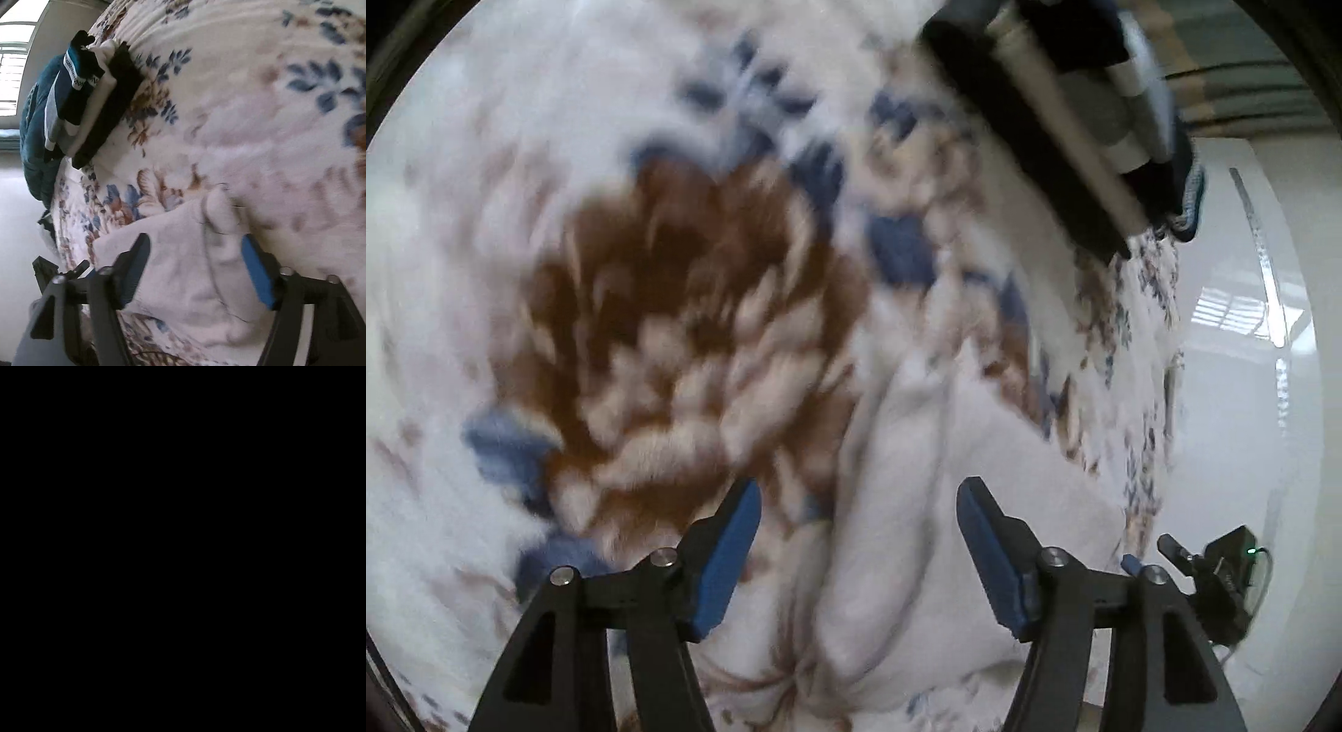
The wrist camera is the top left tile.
Where along the depth axis is the blanket @ <253, 112>, counting from the camera? Measure in inches. Answer in JSON. -> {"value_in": 6.3}
How far is the blanket @ <253, 112> away from point <292, 128>? Measure in inches. Answer in JSON. -> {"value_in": 1.7}
Measure how far point <164, 156> and point <335, 182> are from each other. Measure in inches. Answer in JSON. -> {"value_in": 8.3}
How far is point <261, 180> away from point <134, 134>? Measure in inches. Answer in JSON. -> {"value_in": 8.7}
